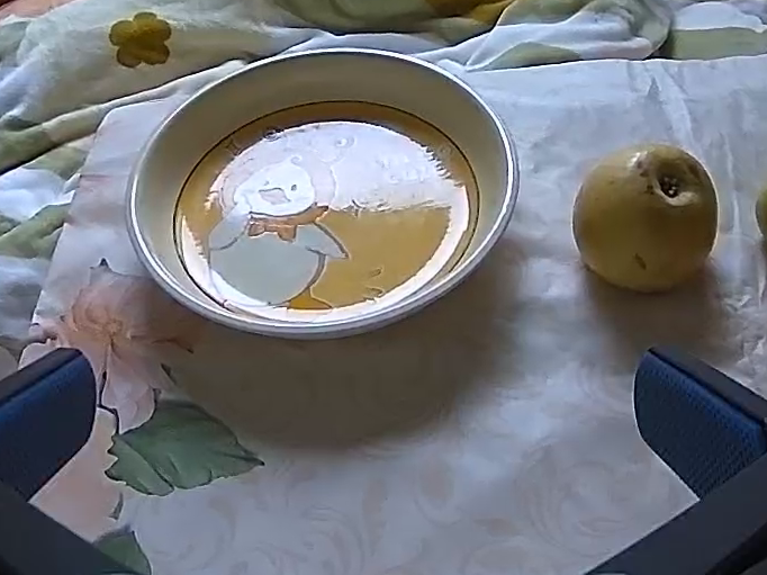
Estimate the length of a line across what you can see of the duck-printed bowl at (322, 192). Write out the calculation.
Actual size ~ 19.1 cm
Opposite edges: (139, 255), (507, 132)
Size in the image = sqrt((507 - 139)**2 + (255 - 132)**2) = 388 px
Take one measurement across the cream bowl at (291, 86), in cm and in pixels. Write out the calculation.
Actual size ~ 19.2 cm
Opposite edges: (134, 245), (511, 142)
Size in the image = sqrt((511 - 134)**2 + (245 - 142)**2) = 391 px
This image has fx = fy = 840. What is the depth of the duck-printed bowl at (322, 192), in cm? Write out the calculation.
Depth = focal length * actual size / size in the image = 840 * 19.1 / 388 = 41.4 cm
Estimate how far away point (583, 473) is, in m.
0.32
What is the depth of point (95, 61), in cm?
81.1
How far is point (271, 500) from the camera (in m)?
0.33
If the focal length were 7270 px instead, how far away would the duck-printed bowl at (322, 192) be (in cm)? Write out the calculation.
Depth = focal length * actual size / size in the image = 7270 * 19.1 / 388 = 357.9 cm
